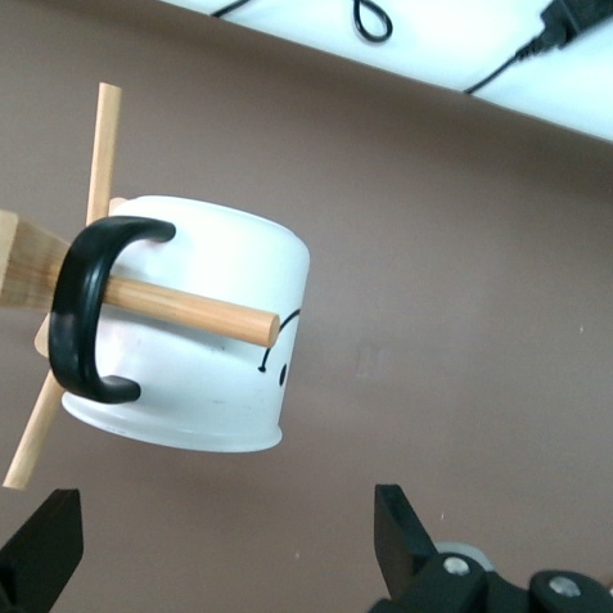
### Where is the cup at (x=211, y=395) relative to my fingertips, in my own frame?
left by 0.8 cm, then up by 3.0 cm, then forward by 1.7 cm

